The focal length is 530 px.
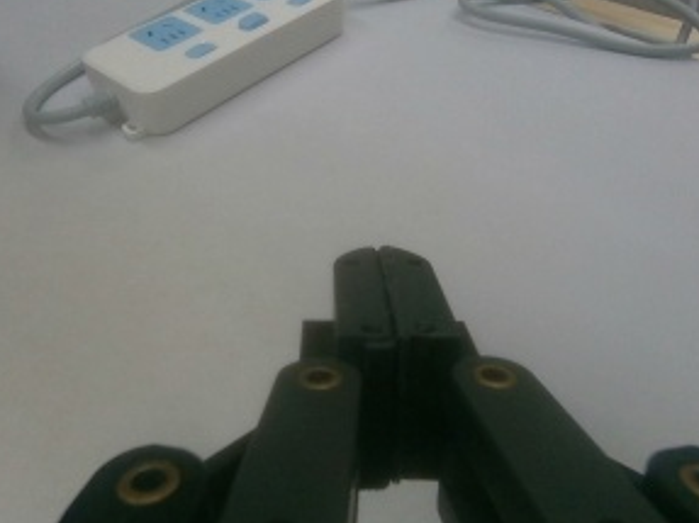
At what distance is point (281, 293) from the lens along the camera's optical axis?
0.744 feet

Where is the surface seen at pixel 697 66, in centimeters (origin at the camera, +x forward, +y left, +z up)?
(34.7, -22.5, 12.6)

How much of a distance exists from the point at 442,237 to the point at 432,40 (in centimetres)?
18.5

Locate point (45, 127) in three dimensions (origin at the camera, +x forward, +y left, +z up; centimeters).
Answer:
(30.0, 17.8, 7.8)

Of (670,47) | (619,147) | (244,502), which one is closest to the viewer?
(244,502)

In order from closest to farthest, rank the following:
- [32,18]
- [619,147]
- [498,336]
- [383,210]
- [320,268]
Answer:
[498,336] → [320,268] → [383,210] → [619,147] → [32,18]

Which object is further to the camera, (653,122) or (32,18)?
(32,18)

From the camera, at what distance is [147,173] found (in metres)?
0.27

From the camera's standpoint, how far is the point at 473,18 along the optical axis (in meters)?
0.39

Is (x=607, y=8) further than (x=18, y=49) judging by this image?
Yes

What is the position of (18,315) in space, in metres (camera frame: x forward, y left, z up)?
(0.217, 0.139, -0.023)

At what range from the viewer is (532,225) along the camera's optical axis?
0.26 metres

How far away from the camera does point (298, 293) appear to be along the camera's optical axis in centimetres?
22.7

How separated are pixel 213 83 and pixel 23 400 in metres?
0.19

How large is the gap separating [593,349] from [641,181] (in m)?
0.11

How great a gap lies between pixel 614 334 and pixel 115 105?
0.905ft

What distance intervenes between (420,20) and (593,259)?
0.766ft

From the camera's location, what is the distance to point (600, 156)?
28.8 cm

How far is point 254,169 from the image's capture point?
0.912 ft

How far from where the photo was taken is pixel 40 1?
0.41 m

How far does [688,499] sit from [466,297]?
0.568ft

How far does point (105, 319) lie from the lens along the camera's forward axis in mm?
216

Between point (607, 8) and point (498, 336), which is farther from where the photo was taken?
point (607, 8)
